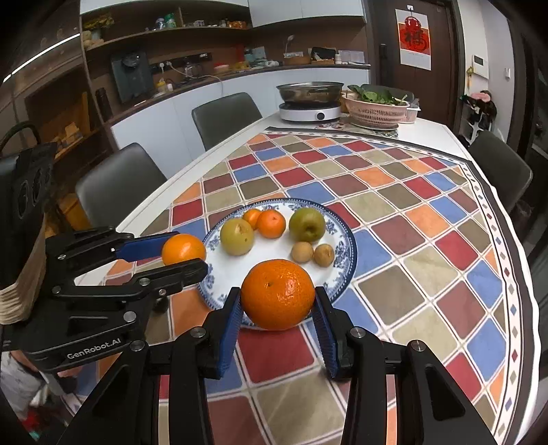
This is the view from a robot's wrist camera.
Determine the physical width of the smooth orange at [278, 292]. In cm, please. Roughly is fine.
4
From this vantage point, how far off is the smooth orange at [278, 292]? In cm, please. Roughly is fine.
10
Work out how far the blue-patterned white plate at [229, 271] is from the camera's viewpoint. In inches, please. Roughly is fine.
11
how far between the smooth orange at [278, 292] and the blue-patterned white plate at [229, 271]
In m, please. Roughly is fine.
0.18
